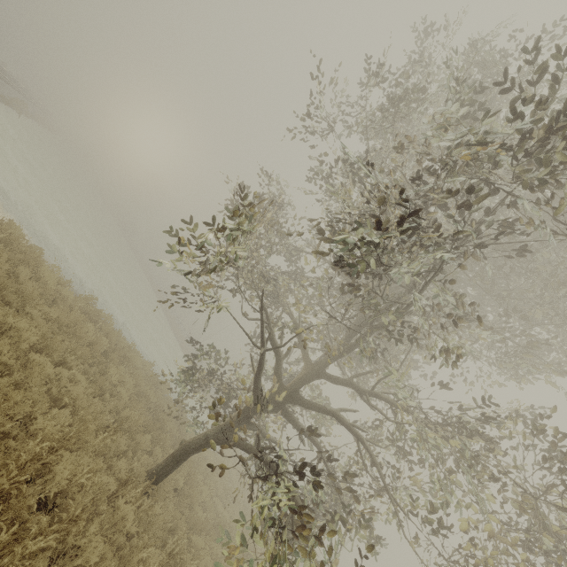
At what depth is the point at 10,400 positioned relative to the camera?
4168 mm

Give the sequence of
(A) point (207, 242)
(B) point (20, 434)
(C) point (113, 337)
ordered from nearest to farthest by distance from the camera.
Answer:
(A) point (207, 242) → (B) point (20, 434) → (C) point (113, 337)

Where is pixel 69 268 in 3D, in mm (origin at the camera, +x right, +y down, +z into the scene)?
(-9823, -671, 13016)

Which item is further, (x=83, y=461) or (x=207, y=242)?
(x=83, y=461)

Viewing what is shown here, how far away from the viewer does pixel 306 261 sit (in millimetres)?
5730

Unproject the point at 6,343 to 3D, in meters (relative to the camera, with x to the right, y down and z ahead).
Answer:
(-4.83, 1.04, 4.95)

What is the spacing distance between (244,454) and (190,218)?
27.9m

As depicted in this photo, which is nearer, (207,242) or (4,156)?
(207,242)

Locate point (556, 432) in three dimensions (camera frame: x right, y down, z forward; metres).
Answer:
(4.29, 2.34, 4.45)

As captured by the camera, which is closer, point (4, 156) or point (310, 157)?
point (310, 157)

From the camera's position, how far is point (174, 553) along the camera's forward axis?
577cm

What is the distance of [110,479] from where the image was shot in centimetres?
540

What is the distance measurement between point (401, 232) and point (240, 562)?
16.9 feet

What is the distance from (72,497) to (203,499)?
257 inches

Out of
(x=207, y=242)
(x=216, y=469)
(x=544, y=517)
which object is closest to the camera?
(x=207, y=242)

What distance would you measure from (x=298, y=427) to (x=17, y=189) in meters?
16.5

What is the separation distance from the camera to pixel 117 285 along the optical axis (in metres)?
22.7

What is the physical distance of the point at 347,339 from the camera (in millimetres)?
8570

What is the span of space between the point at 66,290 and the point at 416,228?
408 inches

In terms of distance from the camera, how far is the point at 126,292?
80.7 ft

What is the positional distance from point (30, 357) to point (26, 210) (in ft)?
34.9
